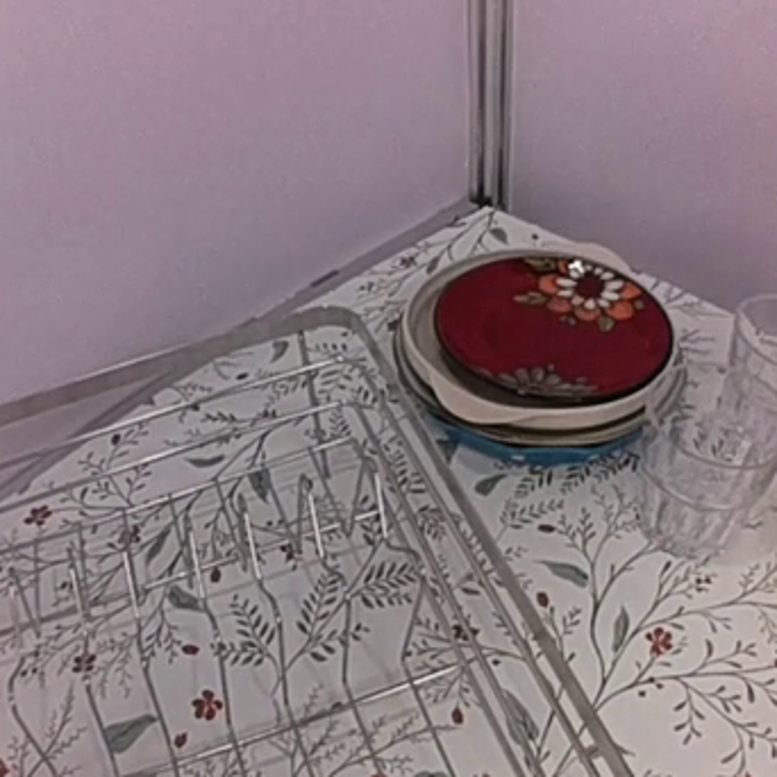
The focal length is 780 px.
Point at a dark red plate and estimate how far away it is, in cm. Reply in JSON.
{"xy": [564, 330], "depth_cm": 51.3}
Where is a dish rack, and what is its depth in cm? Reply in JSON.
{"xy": [214, 625], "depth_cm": 41.4}
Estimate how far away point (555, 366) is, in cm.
48.7
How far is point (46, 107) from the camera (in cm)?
39.0
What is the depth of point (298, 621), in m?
0.417
